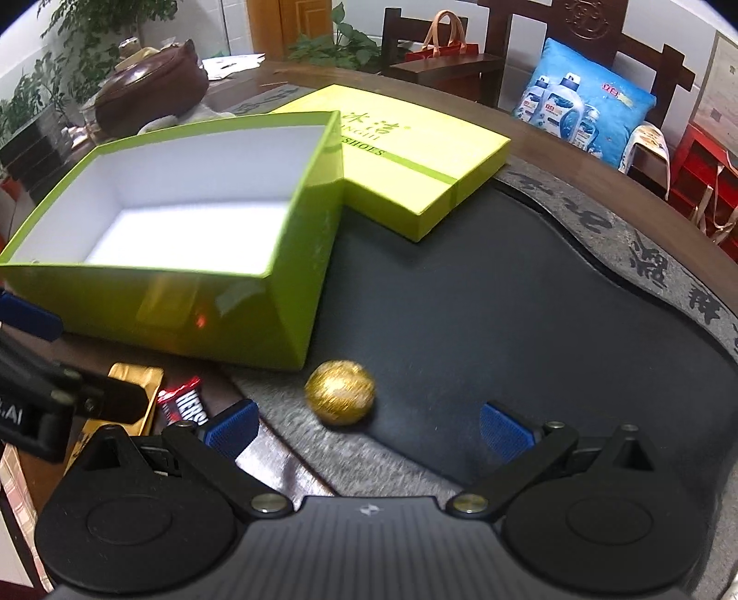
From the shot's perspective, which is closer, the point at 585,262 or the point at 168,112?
the point at 585,262

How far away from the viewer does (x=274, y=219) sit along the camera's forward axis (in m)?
0.30

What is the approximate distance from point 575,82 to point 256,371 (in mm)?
1131

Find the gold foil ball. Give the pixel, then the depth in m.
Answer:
(341, 392), 0.179 m

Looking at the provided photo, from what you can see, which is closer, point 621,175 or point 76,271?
point 76,271

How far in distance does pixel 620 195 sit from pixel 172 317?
1.640 ft

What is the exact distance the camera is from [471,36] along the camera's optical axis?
95.9 centimetres

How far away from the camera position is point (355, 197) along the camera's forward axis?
30.4cm

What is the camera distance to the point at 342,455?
187 millimetres

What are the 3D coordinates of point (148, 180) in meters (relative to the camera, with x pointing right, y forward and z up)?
(-0.241, 0.297, 0.152)

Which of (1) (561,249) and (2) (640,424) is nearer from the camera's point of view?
(2) (640,424)

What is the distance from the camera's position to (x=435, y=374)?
8.58 inches

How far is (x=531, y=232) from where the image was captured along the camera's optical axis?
0.983 feet

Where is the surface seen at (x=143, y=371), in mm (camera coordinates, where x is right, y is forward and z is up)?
(-160, 204, -37)

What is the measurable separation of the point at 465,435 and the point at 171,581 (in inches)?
7.35

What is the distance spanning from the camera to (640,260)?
272mm

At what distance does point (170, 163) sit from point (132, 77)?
0.31 metres

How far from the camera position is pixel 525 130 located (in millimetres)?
422
